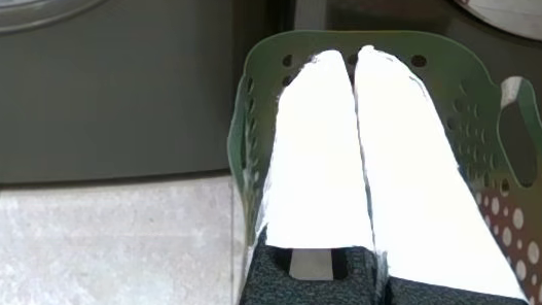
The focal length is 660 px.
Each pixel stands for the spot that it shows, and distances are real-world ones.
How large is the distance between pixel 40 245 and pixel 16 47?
0.279m

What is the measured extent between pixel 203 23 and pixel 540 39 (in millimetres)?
414

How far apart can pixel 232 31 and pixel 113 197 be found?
1.048ft

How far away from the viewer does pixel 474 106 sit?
758 millimetres

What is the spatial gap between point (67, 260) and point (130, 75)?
0.863ft

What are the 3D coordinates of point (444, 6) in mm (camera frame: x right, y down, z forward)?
(207, -174, 778)

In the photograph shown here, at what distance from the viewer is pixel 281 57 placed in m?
0.778

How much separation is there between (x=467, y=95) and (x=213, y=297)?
1.353ft

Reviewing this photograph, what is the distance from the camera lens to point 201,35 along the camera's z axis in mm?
830

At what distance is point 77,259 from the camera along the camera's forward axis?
2.997 ft

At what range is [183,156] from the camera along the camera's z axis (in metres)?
0.977

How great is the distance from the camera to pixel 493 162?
707mm

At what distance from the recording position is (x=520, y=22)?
0.775m

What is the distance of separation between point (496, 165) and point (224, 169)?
17.25 inches

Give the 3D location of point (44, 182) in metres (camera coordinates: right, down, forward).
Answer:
(-0.331, 0.042, 0.996)

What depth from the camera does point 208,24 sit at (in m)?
0.819

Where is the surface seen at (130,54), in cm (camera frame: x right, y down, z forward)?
(-17.5, -12.4, 83.1)

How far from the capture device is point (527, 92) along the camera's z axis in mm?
653
